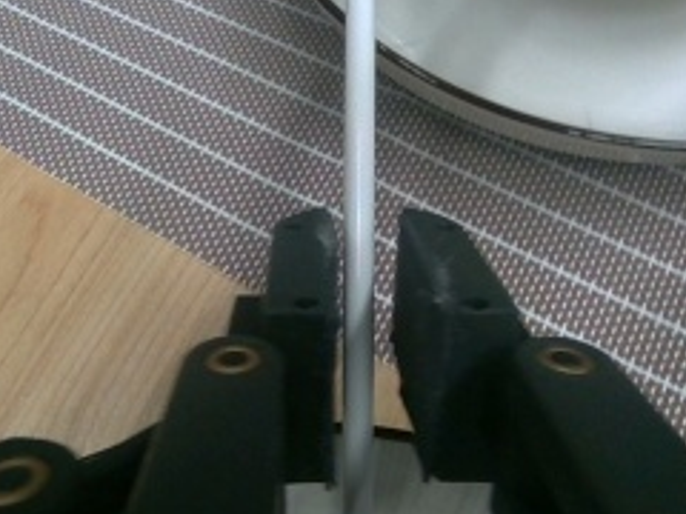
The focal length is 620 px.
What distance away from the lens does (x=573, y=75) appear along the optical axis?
0.153m

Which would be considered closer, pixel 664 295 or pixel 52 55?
pixel 664 295

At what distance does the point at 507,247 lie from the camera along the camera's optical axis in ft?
0.477

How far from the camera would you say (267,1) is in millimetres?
174

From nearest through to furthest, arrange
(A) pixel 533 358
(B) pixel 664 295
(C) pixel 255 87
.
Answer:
(A) pixel 533 358 < (B) pixel 664 295 < (C) pixel 255 87

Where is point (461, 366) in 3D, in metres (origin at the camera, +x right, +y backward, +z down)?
(0.014, -0.074, 0.013)

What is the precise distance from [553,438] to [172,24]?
6.08 inches

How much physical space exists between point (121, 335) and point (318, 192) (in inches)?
2.23

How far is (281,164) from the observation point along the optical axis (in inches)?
6.05

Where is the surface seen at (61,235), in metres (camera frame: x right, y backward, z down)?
(-0.068, -0.146, -0.005)

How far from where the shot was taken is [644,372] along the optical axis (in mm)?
135

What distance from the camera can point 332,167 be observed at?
0.153 meters

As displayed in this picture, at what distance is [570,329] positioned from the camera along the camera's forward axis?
5.43 inches

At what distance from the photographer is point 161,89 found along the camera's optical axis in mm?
162

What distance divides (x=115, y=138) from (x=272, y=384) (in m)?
0.114

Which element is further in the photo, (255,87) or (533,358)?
(255,87)

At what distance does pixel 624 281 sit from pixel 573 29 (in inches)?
2.55
